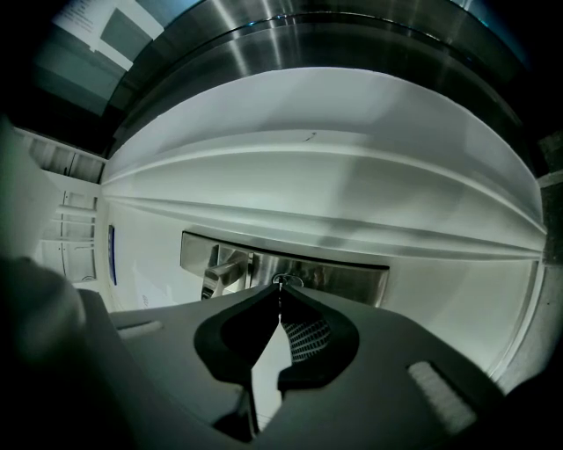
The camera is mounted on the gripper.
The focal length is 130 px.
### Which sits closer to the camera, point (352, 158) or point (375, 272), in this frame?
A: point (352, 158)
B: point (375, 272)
A

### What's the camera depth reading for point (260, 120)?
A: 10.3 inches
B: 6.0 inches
B

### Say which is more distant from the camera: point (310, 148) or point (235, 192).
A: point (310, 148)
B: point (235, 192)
B

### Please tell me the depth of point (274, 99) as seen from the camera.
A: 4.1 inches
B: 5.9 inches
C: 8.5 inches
B

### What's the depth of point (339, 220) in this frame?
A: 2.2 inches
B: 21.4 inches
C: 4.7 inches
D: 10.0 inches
C

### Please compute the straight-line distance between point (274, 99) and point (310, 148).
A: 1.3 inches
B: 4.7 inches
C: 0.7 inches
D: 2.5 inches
B

